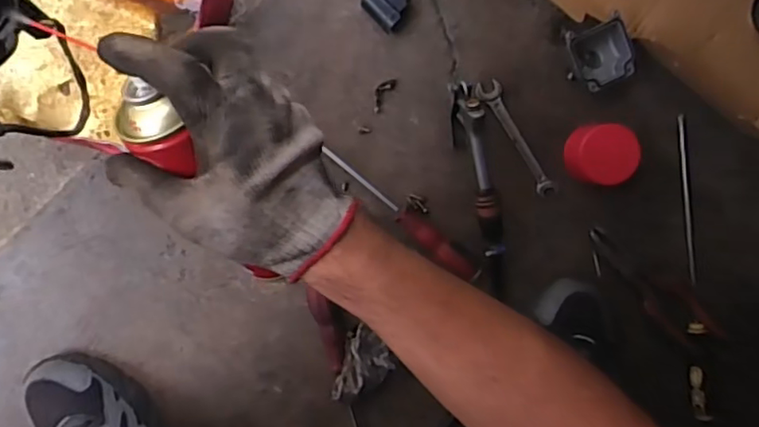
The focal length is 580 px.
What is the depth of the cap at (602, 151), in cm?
61.6
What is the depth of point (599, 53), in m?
0.601
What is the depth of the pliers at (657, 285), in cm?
65.3
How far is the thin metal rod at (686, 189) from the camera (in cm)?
65.8
